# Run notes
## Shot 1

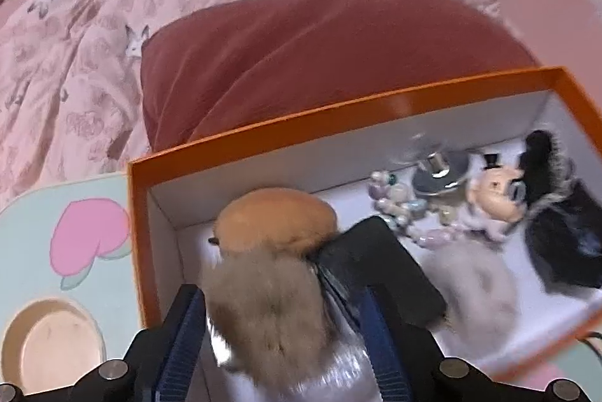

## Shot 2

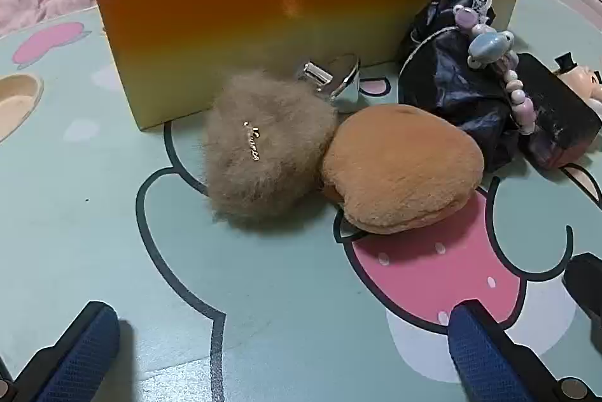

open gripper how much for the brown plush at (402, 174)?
approximately 4.7 centimetres

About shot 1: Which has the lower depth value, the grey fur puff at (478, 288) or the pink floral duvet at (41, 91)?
the grey fur puff

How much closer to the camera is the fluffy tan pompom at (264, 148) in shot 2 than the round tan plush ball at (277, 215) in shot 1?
4.4 centimetres

